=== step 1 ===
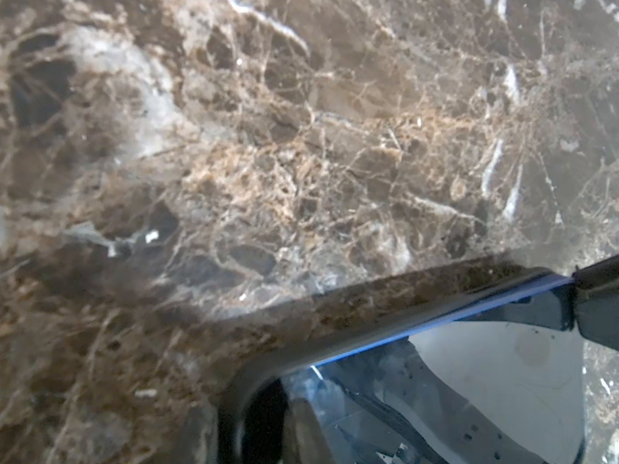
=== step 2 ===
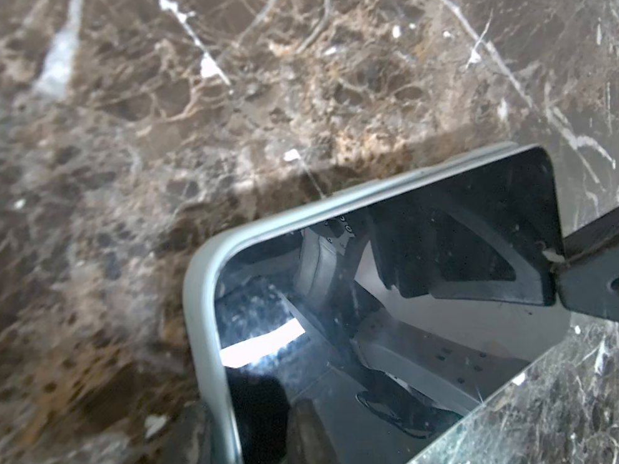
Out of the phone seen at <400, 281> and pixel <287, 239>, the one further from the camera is the phone seen at <400, 281>.
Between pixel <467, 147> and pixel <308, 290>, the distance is 9.7 cm.
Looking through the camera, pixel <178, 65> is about 9.3 cm away.
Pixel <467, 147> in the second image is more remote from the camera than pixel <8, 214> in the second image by 9.7 cm.
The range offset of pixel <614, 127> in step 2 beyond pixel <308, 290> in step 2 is 15.4 cm.
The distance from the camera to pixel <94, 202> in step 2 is 8.3 cm.
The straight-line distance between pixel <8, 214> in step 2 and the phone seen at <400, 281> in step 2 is 9.9 cm.
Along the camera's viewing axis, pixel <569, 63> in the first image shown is 20.4 cm out.
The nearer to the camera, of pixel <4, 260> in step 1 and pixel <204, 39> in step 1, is pixel <4, 260> in step 1.
